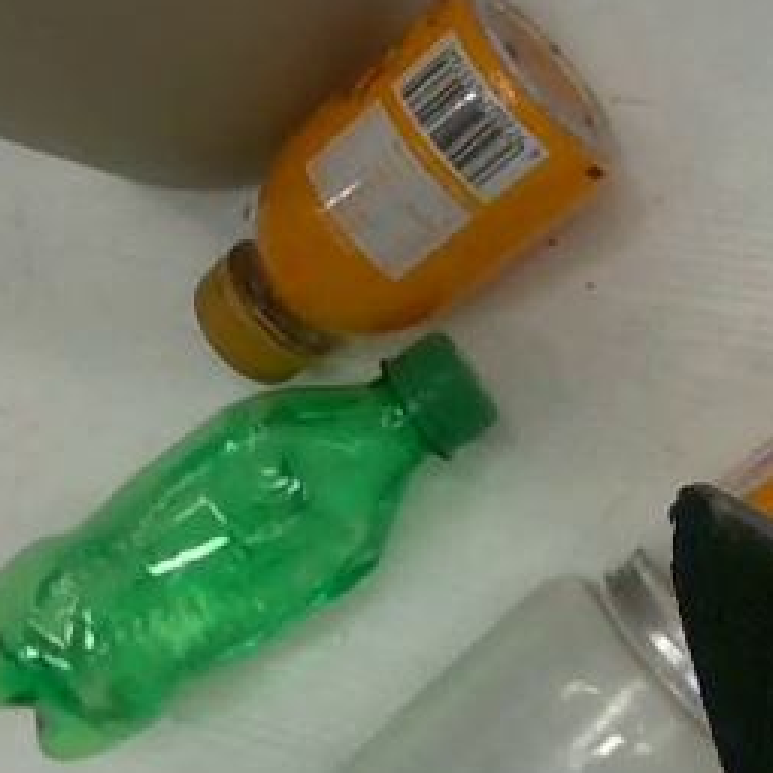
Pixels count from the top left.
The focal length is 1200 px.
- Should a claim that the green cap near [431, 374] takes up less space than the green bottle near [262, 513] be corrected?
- no
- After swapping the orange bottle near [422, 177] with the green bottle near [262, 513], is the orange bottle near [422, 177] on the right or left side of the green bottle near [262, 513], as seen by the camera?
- left
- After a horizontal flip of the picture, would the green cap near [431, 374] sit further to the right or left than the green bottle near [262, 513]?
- left
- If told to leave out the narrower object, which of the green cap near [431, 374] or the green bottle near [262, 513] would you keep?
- the green bottle
